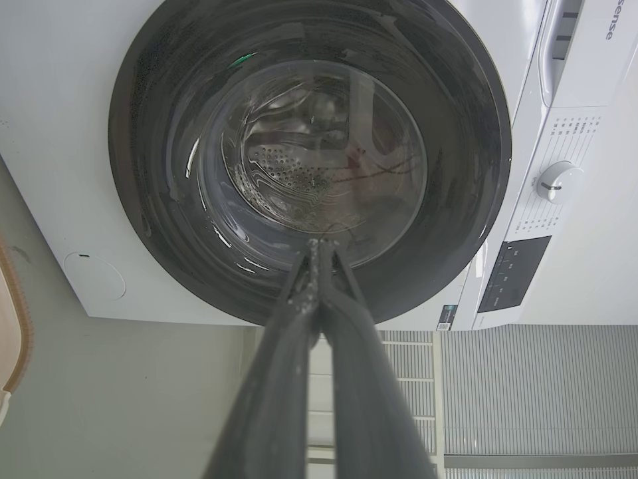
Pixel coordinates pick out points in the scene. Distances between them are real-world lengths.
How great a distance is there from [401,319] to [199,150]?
0.430 m

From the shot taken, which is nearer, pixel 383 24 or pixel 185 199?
pixel 383 24

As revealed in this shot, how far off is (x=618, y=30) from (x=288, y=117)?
1.354ft

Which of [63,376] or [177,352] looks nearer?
[63,376]

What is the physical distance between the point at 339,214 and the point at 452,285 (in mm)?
231

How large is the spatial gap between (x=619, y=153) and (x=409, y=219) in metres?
0.395

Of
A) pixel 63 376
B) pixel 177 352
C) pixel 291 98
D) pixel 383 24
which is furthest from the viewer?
pixel 177 352

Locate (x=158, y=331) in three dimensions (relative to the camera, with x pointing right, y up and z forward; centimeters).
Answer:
(-45.2, -25.9, 92.5)

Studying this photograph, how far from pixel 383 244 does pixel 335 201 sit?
9.9 centimetres

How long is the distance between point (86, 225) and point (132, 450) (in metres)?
0.636

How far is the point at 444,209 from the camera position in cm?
42.7

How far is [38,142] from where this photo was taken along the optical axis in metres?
0.458

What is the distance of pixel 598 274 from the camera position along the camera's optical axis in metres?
0.654

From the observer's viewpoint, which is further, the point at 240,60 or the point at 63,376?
the point at 63,376

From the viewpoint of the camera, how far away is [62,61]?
15.53 inches

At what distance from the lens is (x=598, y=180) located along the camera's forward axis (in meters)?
0.554

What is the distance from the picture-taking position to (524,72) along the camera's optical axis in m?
0.361

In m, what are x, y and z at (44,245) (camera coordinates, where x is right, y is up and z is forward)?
(-0.483, -0.010, 0.567)

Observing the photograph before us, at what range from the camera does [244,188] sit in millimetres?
504

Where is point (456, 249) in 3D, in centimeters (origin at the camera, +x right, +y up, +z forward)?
(18.9, -1.4, 44.3)

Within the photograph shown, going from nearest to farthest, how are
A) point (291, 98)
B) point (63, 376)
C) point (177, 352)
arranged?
1. point (291, 98)
2. point (63, 376)
3. point (177, 352)

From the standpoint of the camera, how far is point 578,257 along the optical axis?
63.6cm

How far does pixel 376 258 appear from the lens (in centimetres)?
50.1
